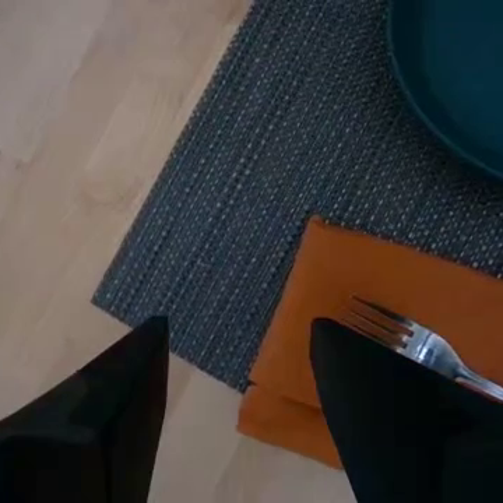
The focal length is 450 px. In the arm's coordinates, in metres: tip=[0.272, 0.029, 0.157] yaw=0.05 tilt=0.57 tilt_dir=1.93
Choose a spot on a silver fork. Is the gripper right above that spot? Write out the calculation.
Silver fork: at (377, 322)
Where the gripper would land: (265, 339)
Gap right in the image ≈ 0.056 m
Gap up in the image ≈ 0.008 m
Image right, in the arm's axes = (cos(yaw), sin(yaw)) = (cos(0.05), sin(0.05)) = (0.999, 0.050)
Image up, in the arm's axes = (-sin(yaw), cos(yaw)) = (-0.050, 0.999)
Move = gap right · image right + gap up · image up = 0.056 · (0.999, 0.050) + 0.008 · (-0.050, 0.999) = (0.056, 0.011) m
New position = tip + move = (0.272, 0.029) + (0.056, 0.011) = (0.328, 0.040) m
Distance to move = √(0.056² + 0.011²) = 0.057 m
Lined up (within 0.02 m)? 0.057 ≥ 0.02, so no
